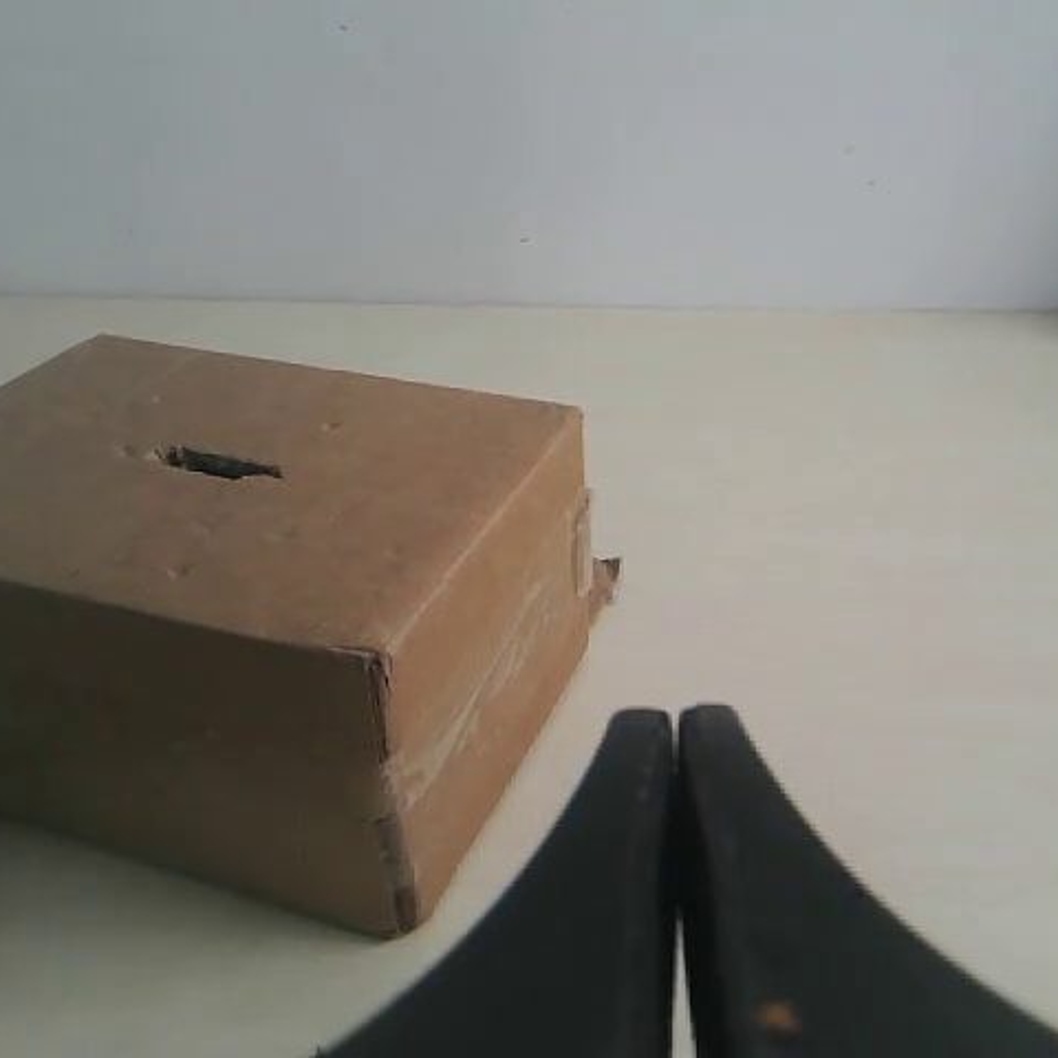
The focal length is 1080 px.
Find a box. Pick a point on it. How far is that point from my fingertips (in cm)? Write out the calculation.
Where the fingertips would meet: pixel (671, 791), depth ≈ 12.0 cm
Box: pixel (276, 605), depth ≈ 26.6 cm
Forward = object depth - fingertip depth = 26.6 - 12.0 = 14.6 cm
Right of the fingertips ≈ -9.4 cm
Down from the fingertips ≈ -0.5 cm
Total distance = sqrt(forward^2 + right^2 + down^2) = sqrt(14.6^2 + (-9.4)^2 + (-0.5)^2) = 17.4 cm
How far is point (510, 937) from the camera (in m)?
0.07
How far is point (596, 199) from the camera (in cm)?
65.0
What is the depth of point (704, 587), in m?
0.44
